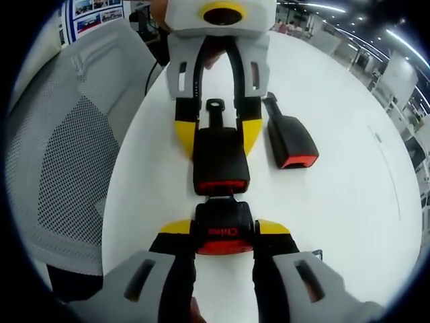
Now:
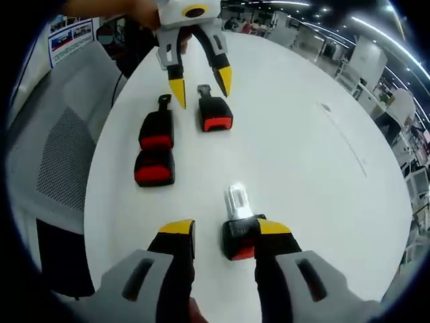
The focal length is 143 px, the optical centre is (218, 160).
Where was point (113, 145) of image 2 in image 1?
[146, 164]
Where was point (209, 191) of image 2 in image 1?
hidden
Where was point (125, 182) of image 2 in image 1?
hidden
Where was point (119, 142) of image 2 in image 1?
[155, 161]
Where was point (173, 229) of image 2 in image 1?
on the gripper
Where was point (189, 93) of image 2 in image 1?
hidden
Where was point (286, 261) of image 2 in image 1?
on the gripper
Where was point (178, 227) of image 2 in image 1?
on the gripper
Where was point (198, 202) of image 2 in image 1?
hidden
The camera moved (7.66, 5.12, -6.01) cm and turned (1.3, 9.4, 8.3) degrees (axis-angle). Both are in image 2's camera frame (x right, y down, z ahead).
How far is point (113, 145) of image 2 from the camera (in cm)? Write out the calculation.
Same point in image 1: (146, 164)
Lens distortion: too large to triangulate
Depth by eye ≈ 20.6 cm
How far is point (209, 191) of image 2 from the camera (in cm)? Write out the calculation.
Same point in image 1: hidden, so can't triangulate
Depth by eye ≈ 18.5 cm
